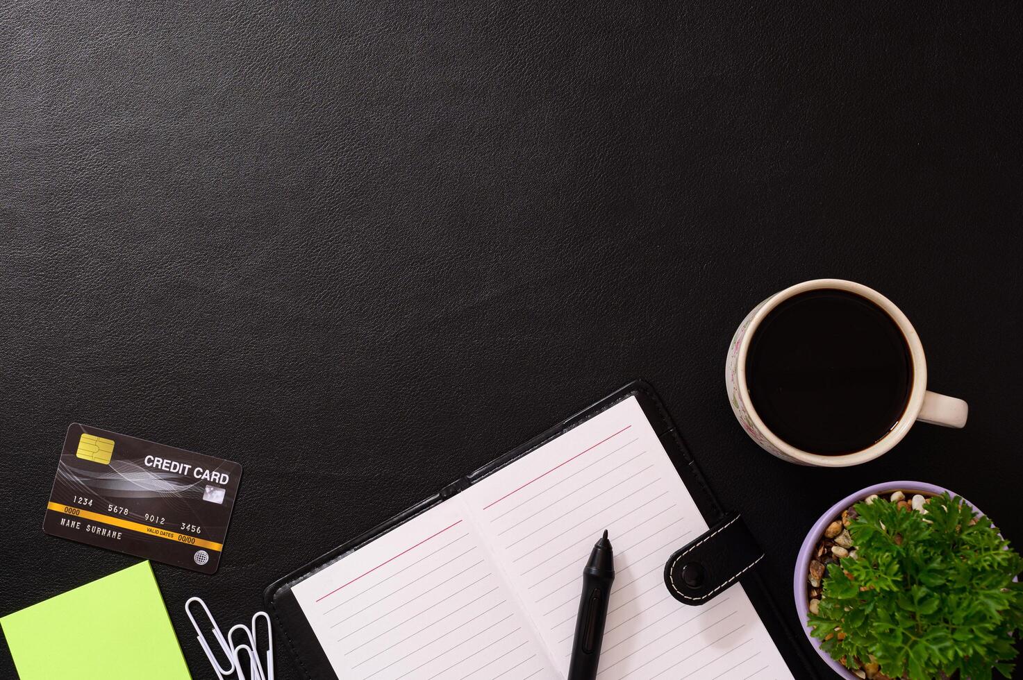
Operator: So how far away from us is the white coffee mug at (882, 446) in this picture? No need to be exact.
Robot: 39 cm
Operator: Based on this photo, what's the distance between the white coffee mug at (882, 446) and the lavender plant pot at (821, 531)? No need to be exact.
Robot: 5 cm
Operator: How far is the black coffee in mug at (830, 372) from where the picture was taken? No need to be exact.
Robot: 41 cm
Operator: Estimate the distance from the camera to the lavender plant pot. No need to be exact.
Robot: 40 cm
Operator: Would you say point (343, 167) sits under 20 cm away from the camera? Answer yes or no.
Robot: no
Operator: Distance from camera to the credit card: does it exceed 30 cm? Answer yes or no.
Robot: yes
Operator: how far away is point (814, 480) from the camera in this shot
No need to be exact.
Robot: 44 cm
